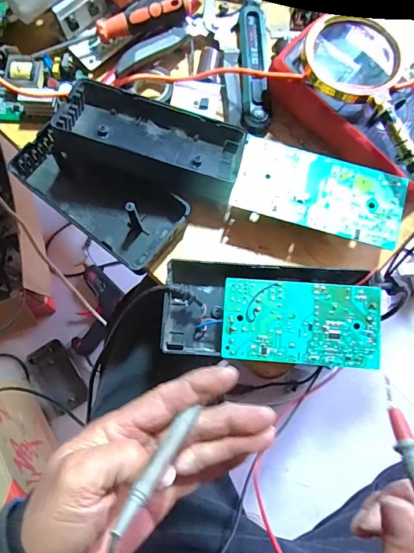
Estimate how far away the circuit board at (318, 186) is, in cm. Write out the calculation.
Edges: (238, 169), (402, 216)
Real size across the line of sight ≈ 15.4 cm
Apparent size = √((402 - 238)² + (216 - 169)²) = 171 px
Focal length ≈ 420 px
Distance from the camera = focal length · real size / apparent size = 420 · 15.4 / 171 = 37.8 cm
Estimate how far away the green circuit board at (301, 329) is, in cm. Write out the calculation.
Edges: (222, 319), (380, 329)
Real size across the line of sight ≈ 13.1 cm
Apparent size = √((380 - 222)² + (329 - 319)²) = 158 px
Distance from the camera = focal length · real size / apparent size = 420 · 13.1 / 158 = 34.8 cm
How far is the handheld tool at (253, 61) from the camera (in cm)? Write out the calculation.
Edges: (251, 1), (256, 135)
Real size across the line of sight ≈ 14.3 cm
Apparent size = √((256 - 251)² + (135 - 1)²) = 134 px
Distance from the camera = focal length · real size / apparent size = 420 · 14.3 / 134 = 44.8 cm
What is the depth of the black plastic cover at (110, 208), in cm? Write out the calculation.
Edges: (34, 138), (172, 246)
Real size across the line of sight ≈ 17.3 cm
Apparent size = √((172 - 34)² + (246 - 138)²) = 175 px
Distance from the camera = focal length · real size / apparent size = 420 · 17.3 / 175 = 41.5 cm
